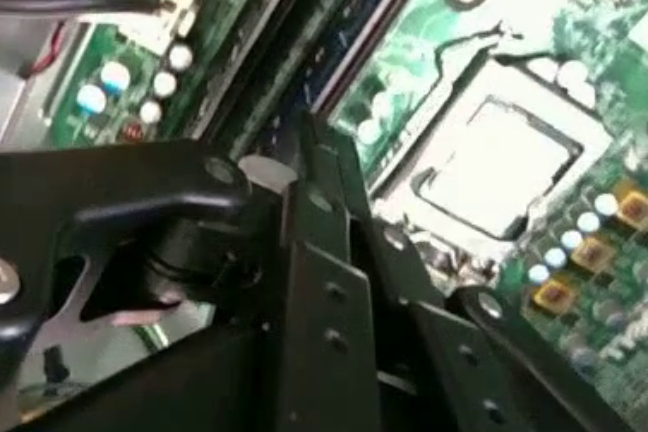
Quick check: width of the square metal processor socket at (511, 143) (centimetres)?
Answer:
5.5cm
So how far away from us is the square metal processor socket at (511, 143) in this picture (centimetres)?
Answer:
19.4cm
